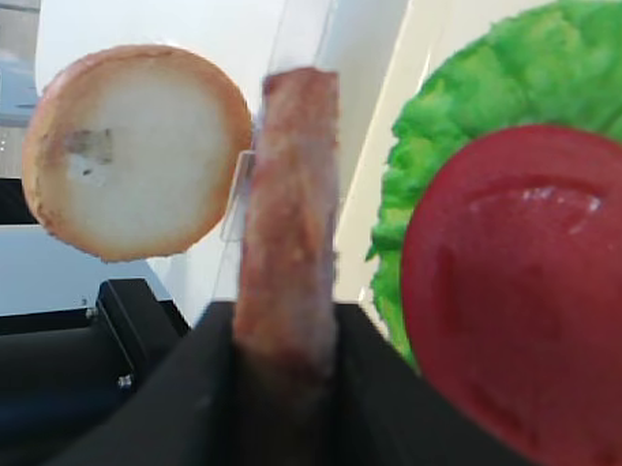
farther from lens, the patty near x=288, y=200 or the surface at x=392, y=263: the surface at x=392, y=263
the surface at x=251, y=335 z-depth: 0.097 metres
Euclidean distance the patty near x=288, y=200 to the surface at x=322, y=143: 0.013 metres
the surface at x=104, y=338/the surface at x=322, y=143 farther from lens: the surface at x=104, y=338
